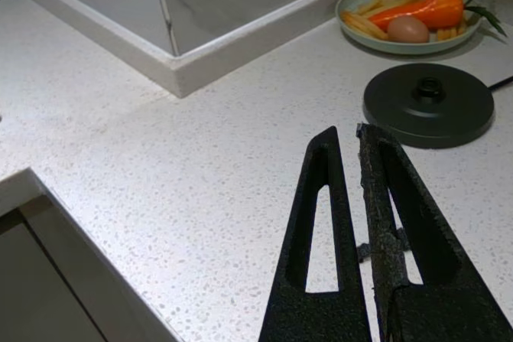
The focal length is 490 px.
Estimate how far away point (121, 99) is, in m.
0.587
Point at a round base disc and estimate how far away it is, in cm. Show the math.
Position in the image: (426, 100)
Edge pixels: (363, 105), (493, 105)
Apparent span = 493 − 363 = 130 px
Actual span ≈ 13.7 cm
Depth = focal length × actual span / apparent span = 490 × 13.7 / 130 = 51.6 cm
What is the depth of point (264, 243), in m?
0.419
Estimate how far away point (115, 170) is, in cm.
49.4
